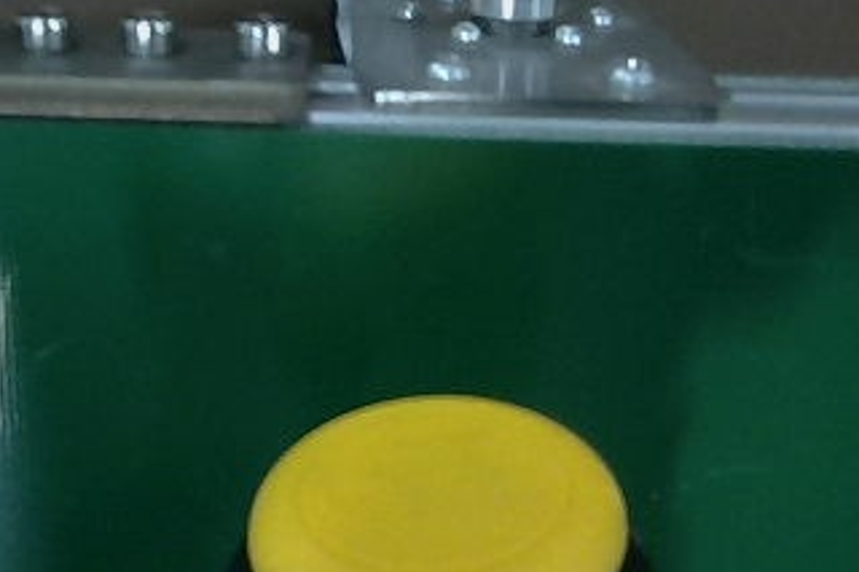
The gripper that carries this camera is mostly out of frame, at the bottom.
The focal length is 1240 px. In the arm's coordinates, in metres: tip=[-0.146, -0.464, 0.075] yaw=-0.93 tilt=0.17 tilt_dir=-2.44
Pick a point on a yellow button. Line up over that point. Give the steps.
Yellow button: pixel (433, 519)
Going straight down, the gripper lands at: (389, 274)
Error right in the picture ~ -0.002 m
Error up in the picture ~ 0.026 m, after correcting for the viewing angle (in raw pixels, the point is below the landing spot)
Picture right, in the arm's axes = (cos(yaw), sin(yaw)) = (cos(-0.93), sin(-0.93)) = (0.598, -0.802)
Picture up, in the arm's axes = (-sin(yaw), cos(yaw)) = (0.802, 0.598)
Move = error right * picture right + error up * picture up = -0.002 * (0.598, -0.802) + 0.026 * (0.802, 0.598) = (0.020, 0.017) m
Target = tip + move = (-0.146, -0.464) + (0.020, 0.017) = (-0.126, -0.447) m
Distance to move = sqrt(0.020**2 + 0.017**2) = 0.026 m
Lined up before moving (within 0.02 m)? 0.026 >= 0.02, so no
